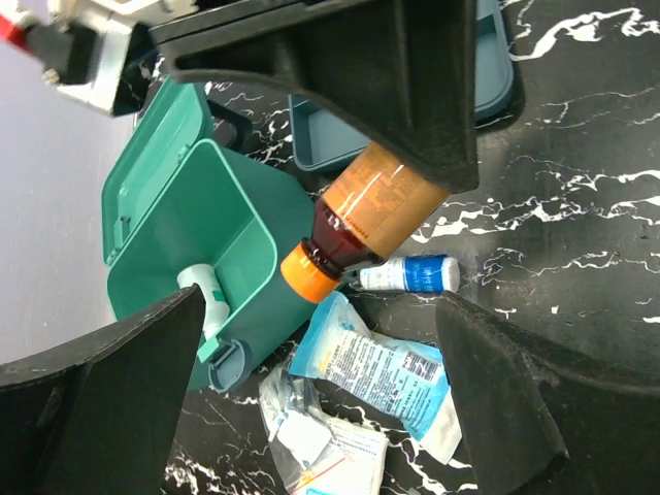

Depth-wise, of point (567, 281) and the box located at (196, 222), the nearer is point (567, 281).
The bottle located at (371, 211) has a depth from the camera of 6.8 inches.
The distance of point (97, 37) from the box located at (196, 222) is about 11.6 inches.
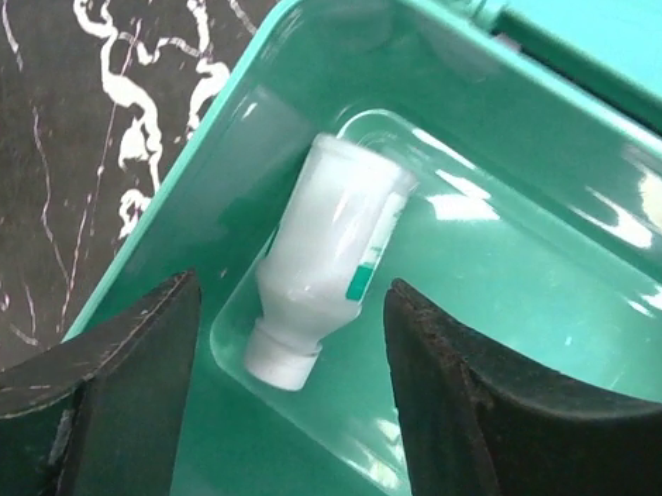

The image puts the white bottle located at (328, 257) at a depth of 8.2 inches.
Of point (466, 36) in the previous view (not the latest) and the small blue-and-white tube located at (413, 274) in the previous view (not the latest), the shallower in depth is point (466, 36) in the previous view (not the latest).
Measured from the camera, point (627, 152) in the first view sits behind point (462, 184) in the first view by 4.7 inches.
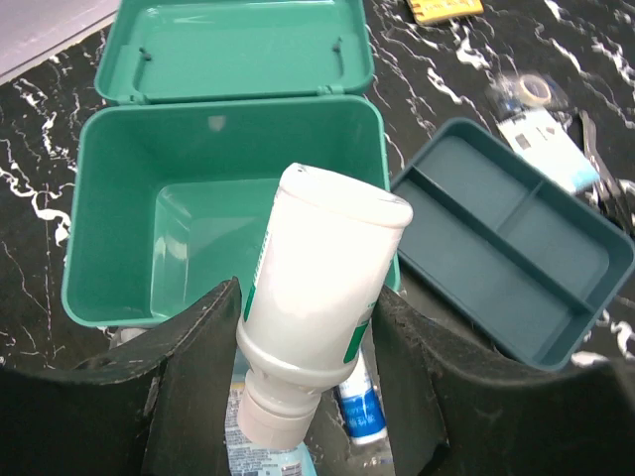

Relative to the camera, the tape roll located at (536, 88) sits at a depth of 16.5 inches.
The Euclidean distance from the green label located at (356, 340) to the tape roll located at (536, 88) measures 16.7 inches.
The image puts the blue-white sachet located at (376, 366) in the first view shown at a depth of 13.5 inches.
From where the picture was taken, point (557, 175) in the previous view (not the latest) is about 7.5 inches away.
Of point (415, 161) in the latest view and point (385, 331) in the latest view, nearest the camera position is point (385, 331) in the latest view.
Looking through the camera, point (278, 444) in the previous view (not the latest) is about 9.3 inches away.
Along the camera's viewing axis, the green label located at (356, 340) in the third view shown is 4.9 inches out.
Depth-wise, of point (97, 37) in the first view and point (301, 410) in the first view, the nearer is point (97, 37) in the first view.
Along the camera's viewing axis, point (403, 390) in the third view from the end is 13.0 inches out.
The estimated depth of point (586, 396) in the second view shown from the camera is 2.8 inches.
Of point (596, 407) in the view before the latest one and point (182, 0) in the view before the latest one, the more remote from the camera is point (182, 0) in the view before the latest one.
